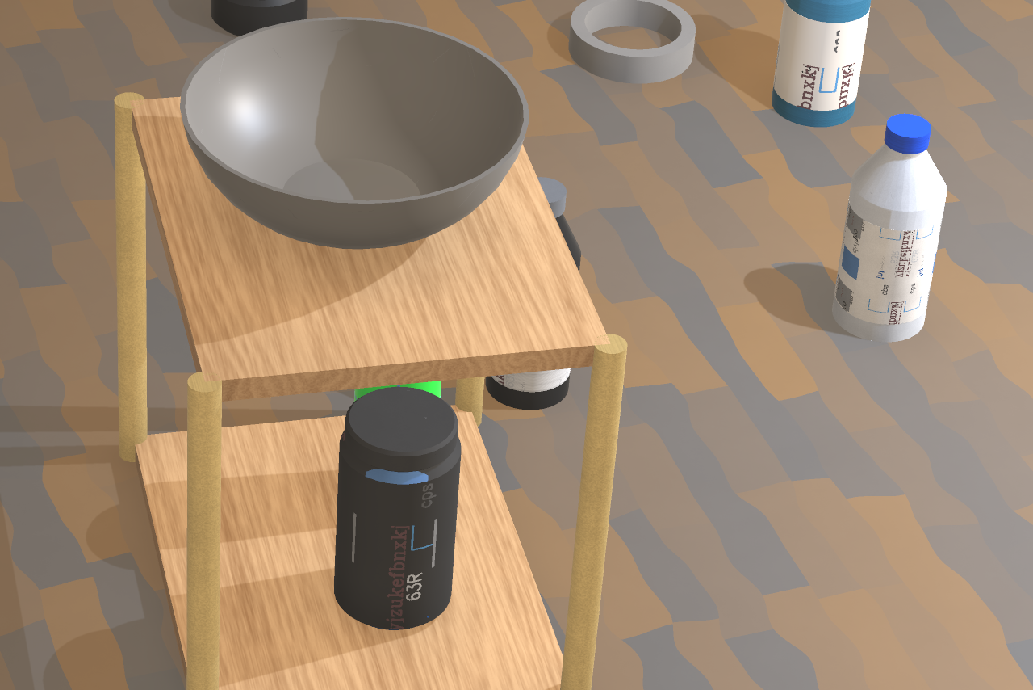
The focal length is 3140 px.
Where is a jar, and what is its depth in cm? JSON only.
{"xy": [397, 508], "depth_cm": 181.6}
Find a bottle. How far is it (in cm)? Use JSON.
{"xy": [891, 237], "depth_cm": 212.2}
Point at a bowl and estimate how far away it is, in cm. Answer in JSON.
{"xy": [353, 128], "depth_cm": 183.3}
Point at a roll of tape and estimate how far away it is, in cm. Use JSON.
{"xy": [627, 59], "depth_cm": 241.5}
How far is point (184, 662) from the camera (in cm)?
185.0
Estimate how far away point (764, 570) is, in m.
1.968
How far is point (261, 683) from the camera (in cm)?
183.5
